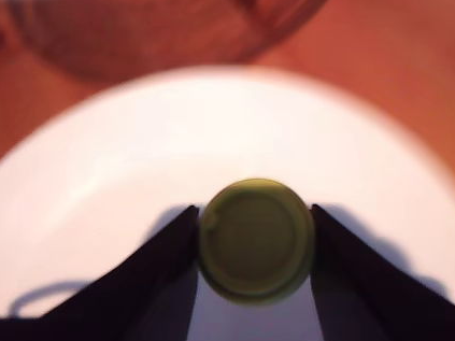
more distant: the plate @ (110, 180) or the capsule @ (256, 240) ... the plate
the capsule @ (256, 240) width (real) ... 1 inch
